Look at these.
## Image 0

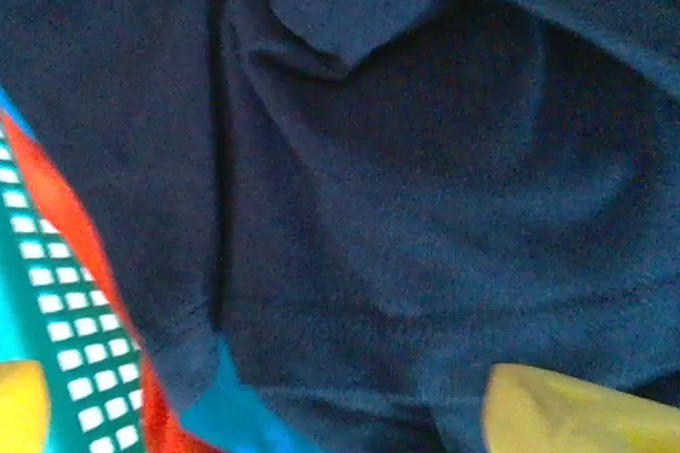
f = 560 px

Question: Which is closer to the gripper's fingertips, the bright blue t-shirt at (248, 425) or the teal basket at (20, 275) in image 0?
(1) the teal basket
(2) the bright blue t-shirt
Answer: 2

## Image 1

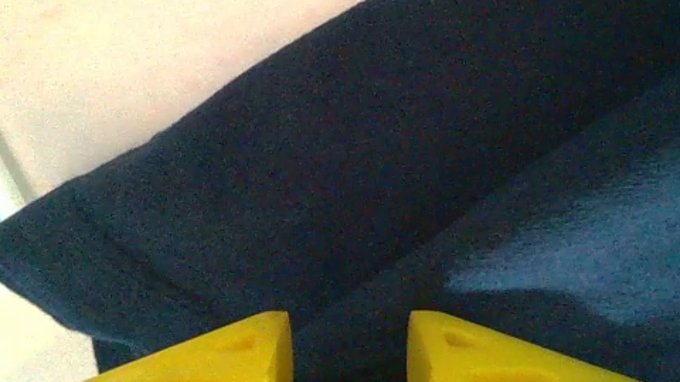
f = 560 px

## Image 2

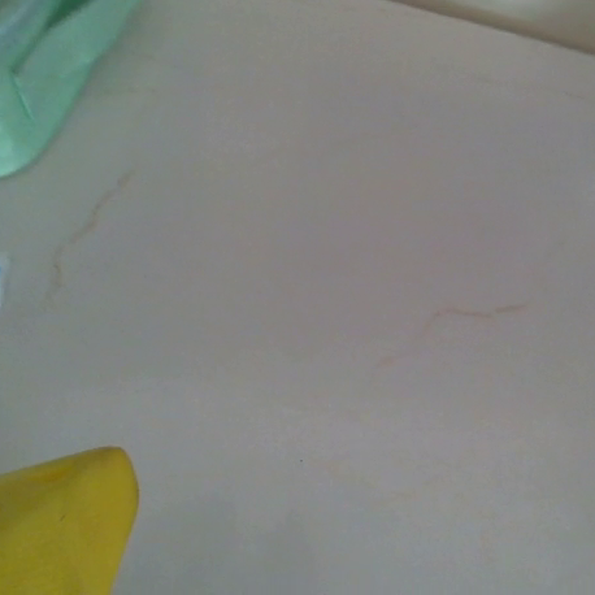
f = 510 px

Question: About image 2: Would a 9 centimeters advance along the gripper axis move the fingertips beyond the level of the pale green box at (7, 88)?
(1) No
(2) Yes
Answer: 1

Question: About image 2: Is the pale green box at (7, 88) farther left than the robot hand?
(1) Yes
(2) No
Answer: 1

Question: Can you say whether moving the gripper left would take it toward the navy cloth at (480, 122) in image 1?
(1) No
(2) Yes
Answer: 1

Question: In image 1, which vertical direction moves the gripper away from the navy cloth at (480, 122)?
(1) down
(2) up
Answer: 1

